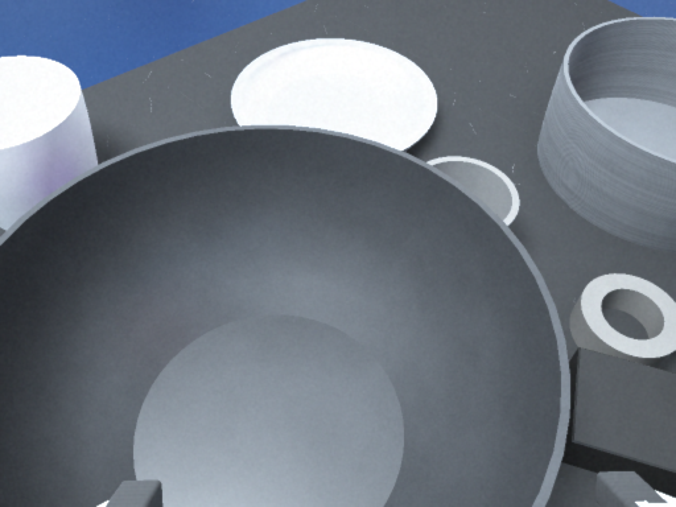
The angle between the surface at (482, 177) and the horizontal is 84°.
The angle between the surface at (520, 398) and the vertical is 14°.
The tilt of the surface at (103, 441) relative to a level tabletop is 40°.
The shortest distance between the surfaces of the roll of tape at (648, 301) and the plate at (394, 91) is 0.142 meters.
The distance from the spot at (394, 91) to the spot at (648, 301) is 0.235 meters.
